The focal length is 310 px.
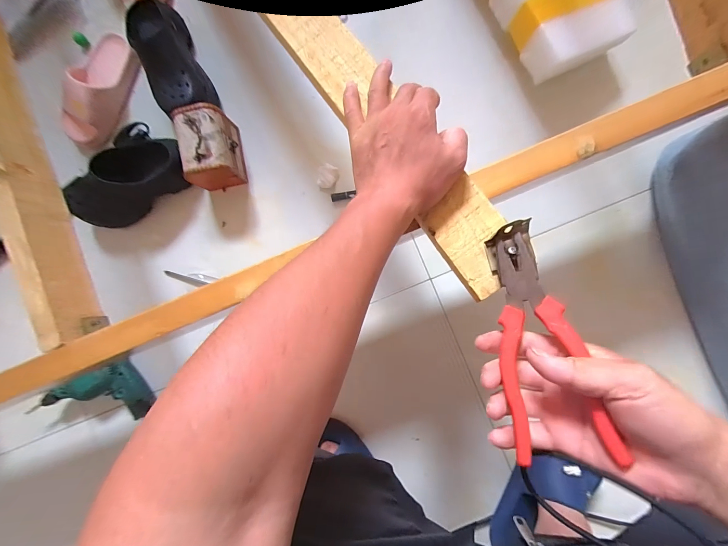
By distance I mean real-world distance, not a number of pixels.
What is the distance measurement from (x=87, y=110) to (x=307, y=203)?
44.5 centimetres

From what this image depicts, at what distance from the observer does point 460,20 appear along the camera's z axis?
1.960 feet

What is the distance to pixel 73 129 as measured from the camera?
0.607 metres

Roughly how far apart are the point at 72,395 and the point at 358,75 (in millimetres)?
785

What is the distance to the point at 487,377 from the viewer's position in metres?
0.262

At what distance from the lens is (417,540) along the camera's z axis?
0.297 metres

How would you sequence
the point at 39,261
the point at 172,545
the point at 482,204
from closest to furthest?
the point at 172,545, the point at 482,204, the point at 39,261

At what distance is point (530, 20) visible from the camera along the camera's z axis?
0.508m

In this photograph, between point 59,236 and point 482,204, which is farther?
point 59,236

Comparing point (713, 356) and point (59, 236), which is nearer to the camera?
point (59, 236)

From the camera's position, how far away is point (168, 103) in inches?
22.53

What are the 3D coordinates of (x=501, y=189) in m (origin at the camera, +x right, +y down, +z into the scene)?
(0.164, -0.100, 0.370)

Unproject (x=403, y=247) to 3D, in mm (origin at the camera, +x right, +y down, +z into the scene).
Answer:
(77, -49, 601)

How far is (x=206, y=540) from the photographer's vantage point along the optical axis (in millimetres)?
123

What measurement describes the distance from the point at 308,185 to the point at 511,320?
487 millimetres

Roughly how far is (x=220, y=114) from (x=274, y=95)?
0.128 metres

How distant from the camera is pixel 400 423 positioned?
62.3 cm

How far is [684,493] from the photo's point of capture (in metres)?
0.210

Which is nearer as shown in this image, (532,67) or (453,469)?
(532,67)

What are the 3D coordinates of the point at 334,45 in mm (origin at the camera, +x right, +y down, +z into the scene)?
(-34, -265, 361)

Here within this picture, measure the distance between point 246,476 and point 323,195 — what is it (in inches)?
21.73

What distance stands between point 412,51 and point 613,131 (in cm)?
45.9

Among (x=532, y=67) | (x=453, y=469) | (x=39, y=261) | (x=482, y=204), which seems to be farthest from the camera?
(x=453, y=469)
